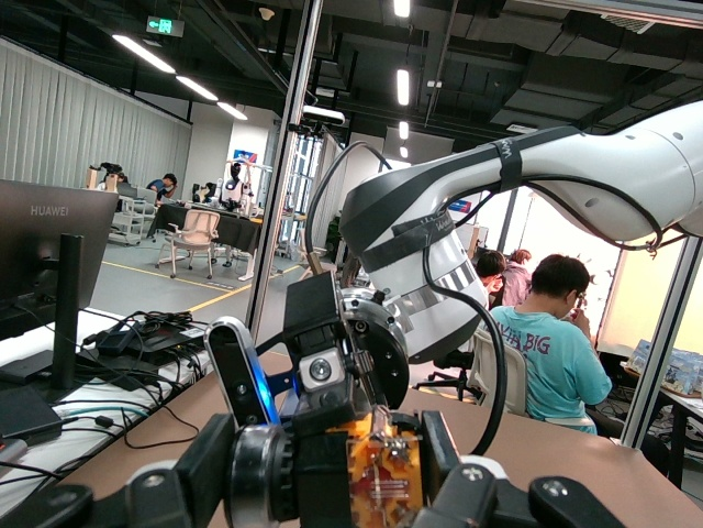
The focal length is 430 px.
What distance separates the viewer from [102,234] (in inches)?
43.33

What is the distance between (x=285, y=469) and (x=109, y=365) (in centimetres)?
104.3

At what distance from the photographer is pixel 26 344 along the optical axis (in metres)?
1.03

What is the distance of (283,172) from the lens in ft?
4.12

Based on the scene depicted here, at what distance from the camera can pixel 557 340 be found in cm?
147.8

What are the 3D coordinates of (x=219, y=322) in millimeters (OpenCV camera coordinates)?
(-54, 21, 168)

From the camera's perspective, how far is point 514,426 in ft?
4.06

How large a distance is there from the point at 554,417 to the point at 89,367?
1.45m

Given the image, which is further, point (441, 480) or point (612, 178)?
point (612, 178)

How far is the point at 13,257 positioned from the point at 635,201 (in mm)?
1023

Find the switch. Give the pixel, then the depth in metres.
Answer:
(385, 474), 0.131 metres

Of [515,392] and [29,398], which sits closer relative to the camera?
[29,398]

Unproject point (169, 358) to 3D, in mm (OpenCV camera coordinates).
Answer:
(-494, 237, 1128)

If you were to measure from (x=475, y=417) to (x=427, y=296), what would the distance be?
0.95 metres

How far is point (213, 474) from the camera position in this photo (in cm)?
13.3

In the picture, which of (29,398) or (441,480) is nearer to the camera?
(441,480)

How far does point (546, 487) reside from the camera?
103mm

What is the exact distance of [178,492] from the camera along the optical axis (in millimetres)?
108
